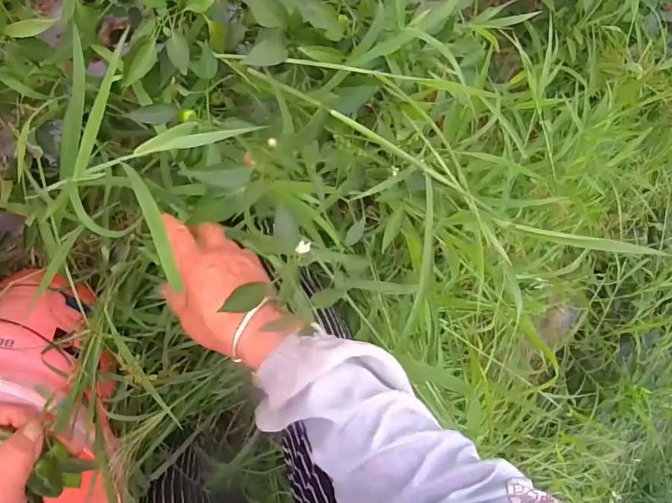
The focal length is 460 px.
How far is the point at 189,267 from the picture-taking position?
0.341m

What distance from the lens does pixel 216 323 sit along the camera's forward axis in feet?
1.065

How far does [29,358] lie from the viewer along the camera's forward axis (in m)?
0.432

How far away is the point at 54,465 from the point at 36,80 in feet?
1.237

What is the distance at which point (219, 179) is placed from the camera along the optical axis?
0.911 ft

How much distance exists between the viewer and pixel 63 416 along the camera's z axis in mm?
389

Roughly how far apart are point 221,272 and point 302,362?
9.7 cm

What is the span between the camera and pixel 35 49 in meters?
0.352

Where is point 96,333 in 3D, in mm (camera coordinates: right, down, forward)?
(-272, 96, 473)

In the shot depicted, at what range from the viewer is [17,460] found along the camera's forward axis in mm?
217

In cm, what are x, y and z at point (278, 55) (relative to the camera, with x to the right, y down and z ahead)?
(-4.6, -17.3, 38.0)

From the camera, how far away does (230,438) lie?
0.878m

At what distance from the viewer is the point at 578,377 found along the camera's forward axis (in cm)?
113.9

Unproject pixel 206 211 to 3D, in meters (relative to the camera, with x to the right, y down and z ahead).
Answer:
(-0.112, -0.036, 0.392)
